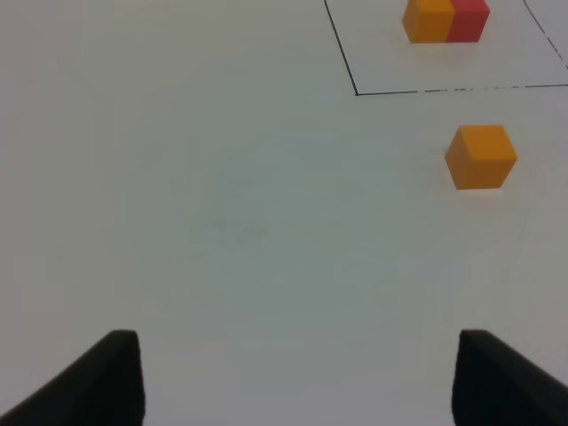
[request] I want to know how far the spot at x=78, y=303 is from the camera. (in centimeters) Number only.
[reply] 38.6
[request] The spot at x=355, y=65 is how far from the camera (centimeters)? Number only.
[reply] 57.8
[request] What's the camera-distance offset of the thin black rectangle near x=426, y=91 beyond the spot at x=382, y=189 (centimeters)? Number only.
[reply] 8.6
[request] Measure the thin black rectangle near x=426, y=91 to the loose orange cube near x=479, y=157, straight line. (in centimeters) Number only.
[reply] 13.4
[request] Camera distance of the template near x=445, y=19 (centimeters)? Number only.
[reply] 59.2
[request] How far from the camera would you say the loose orange cube near x=479, y=157 is (centimeters)? Number only.
[reply] 45.6
[request] Could you estimate how far the spot at x=181, y=179 is from the camera (centimeters)? Number only.
[reply] 46.3
[request] How far from the camera would you say the spot at x=201, y=324 is (centimeters)? Number only.
[reply] 38.4
